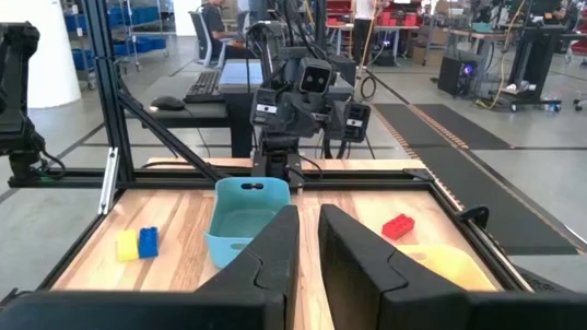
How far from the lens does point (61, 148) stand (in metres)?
2.96

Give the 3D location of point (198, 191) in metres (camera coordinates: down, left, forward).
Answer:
(0.064, 0.229, 0.840)

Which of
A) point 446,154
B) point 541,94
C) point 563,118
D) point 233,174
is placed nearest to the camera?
point 233,174

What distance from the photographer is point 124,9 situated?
4667mm

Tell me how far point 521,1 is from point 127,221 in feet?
16.26

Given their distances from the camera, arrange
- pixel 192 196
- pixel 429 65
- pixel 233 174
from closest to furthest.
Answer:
1. pixel 192 196
2. pixel 233 174
3. pixel 429 65

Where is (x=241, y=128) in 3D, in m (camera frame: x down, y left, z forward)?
(-0.127, 0.183, 1.221)

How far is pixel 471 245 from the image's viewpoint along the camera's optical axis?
0.68 m

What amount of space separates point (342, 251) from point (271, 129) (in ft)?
1.67

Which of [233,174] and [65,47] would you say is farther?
[65,47]

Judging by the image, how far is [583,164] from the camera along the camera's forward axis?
10.131ft

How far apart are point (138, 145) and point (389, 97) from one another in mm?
3310

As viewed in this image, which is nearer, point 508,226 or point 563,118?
point 508,226

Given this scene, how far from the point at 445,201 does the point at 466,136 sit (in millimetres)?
3140

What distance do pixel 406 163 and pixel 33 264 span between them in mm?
1892

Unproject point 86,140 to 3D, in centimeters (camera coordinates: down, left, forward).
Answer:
(-22.5, 188.9, 312.5)

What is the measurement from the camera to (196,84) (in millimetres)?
1407

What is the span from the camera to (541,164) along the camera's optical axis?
3.06 meters

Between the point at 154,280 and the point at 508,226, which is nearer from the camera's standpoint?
the point at 154,280

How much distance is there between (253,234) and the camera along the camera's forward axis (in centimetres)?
69.0

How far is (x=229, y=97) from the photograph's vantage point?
1.18 meters

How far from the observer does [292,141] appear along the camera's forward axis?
0.80 m

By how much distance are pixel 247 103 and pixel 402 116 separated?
129.52 inches
